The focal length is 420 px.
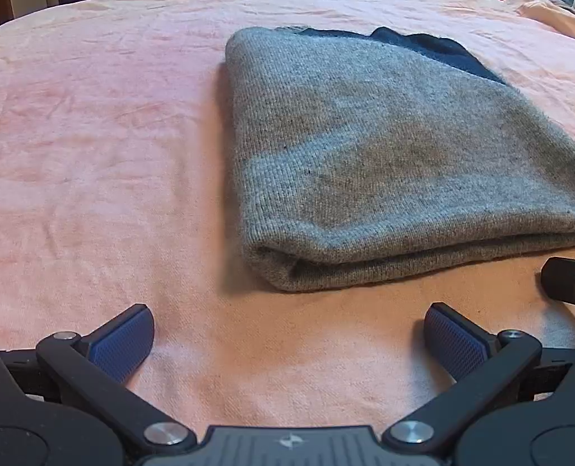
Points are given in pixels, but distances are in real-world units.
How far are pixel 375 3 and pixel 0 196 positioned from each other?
1.911 feet

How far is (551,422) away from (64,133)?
11.55 inches

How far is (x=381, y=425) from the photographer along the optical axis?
0.382 ft

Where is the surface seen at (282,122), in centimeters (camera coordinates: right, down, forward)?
(-0.2, -5.2, 19.3)

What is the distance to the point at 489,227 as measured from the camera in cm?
16.0

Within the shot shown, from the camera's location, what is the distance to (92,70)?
34.1cm

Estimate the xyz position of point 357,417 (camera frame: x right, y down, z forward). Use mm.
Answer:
(21, 57, 119)

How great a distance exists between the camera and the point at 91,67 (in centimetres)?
34.7

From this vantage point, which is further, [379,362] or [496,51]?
[496,51]

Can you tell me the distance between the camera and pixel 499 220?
0.527ft

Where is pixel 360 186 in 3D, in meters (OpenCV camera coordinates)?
(0.031, -0.019, 0.174)

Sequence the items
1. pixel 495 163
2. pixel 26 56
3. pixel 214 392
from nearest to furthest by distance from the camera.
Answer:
pixel 214 392
pixel 495 163
pixel 26 56

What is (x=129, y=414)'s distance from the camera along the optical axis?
0.067 metres

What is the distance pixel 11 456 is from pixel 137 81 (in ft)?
1.049

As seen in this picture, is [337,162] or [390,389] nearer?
[390,389]

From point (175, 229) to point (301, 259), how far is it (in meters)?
0.061

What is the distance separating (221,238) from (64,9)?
2.264 ft

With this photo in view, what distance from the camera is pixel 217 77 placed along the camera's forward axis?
1.037 ft

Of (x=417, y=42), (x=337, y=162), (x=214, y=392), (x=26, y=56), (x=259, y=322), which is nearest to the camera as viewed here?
(x=214, y=392)

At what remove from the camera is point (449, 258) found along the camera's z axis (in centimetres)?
16.2

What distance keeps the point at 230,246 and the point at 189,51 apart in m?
0.272

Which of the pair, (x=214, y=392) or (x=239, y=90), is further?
(x=239, y=90)

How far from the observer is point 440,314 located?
0.428 feet
